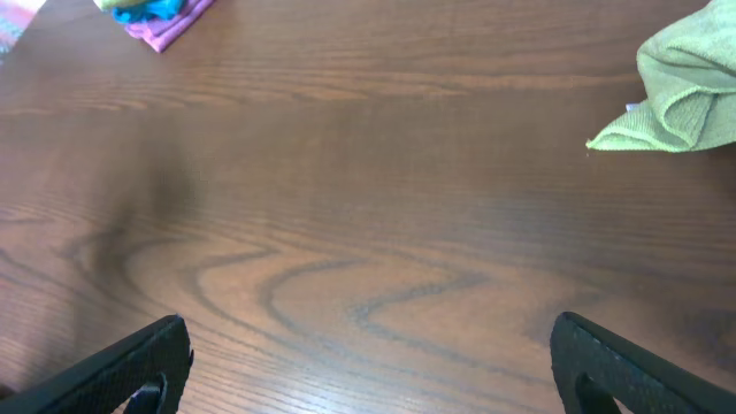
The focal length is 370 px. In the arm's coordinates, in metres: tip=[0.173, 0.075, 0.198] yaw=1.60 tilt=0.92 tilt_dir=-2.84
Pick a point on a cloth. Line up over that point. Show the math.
Cloth: pixel (681, 121)
Spot straight below the gripper: (459, 368)
Error right in the image ≈ 0.178 m
Error up in the image ≈ 0.163 m
Image right, in the arm's axes = (cos(yaw), sin(yaw)) = (cos(1.60), sin(1.60)) = (-0.029, 1.000)
Image up, in the arm's axes = (-sin(yaw), cos(yaw)) = (-1.000, -0.029)
Move = error right × image right + error up × image up = 0.178 × (-0.029, 1.000) + 0.163 × (-1.000, -0.029) = (-0.168, 0.173) m
Goal = tip + move = (0.173, 0.075) + (-0.168, 0.173) = (0.005, 0.248) m
Distance to move = √((-0.168)² + 0.173²) = 0.241 m
Already lined up (within 0.02 m)? 0.241 ≥ 0.02, so no
